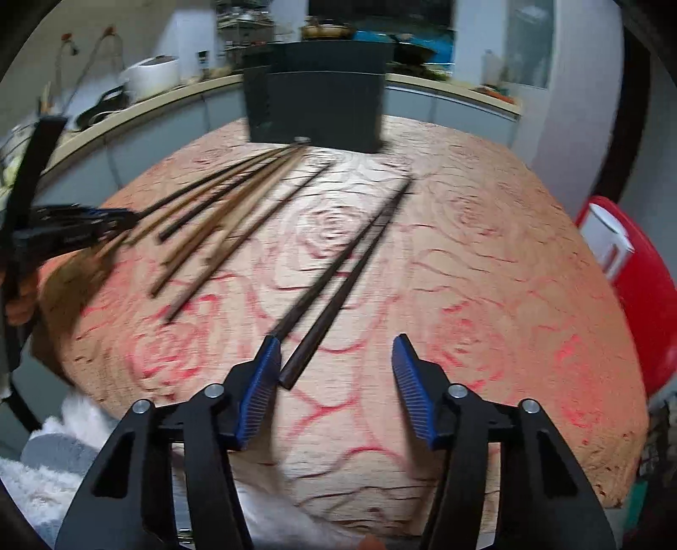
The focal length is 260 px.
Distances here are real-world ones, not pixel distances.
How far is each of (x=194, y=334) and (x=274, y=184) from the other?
0.578ft

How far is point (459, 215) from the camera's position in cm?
22.5

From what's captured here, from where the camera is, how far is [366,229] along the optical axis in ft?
0.660

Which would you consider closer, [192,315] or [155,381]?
[155,381]

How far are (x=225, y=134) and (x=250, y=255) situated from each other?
386 millimetres

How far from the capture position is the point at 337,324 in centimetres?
14.1

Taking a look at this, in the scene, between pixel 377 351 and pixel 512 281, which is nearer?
pixel 377 351

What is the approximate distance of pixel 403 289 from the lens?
0.527ft

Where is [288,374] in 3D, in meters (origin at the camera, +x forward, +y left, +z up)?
(0.119, 0.023, -0.047)

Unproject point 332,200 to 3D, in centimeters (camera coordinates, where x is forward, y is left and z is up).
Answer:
(23.1, 0.4, 7.0)

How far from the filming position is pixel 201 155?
0.338 m

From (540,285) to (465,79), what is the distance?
5.403 feet

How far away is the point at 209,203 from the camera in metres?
0.227

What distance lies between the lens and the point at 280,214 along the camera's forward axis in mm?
214

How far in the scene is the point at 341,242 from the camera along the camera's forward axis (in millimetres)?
190

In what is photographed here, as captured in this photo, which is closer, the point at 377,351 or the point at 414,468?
the point at 414,468

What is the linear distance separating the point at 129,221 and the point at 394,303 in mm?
256
